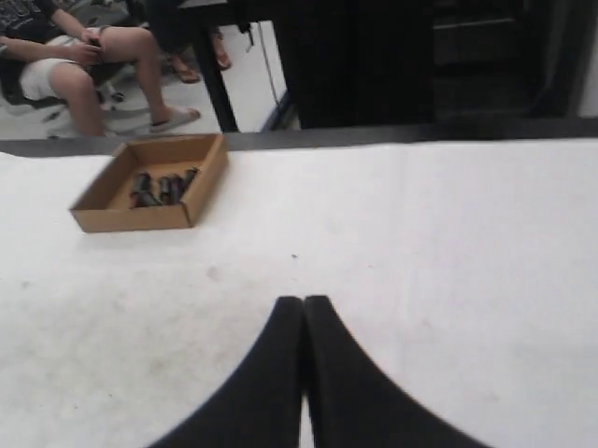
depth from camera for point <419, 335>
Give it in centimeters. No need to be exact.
34 centimeters
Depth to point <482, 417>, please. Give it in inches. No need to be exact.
11 inches
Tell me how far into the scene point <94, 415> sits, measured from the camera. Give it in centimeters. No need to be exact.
33 centimeters
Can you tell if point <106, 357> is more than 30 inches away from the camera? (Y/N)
N
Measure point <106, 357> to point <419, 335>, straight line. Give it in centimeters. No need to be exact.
25 centimeters
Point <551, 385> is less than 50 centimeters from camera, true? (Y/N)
Y
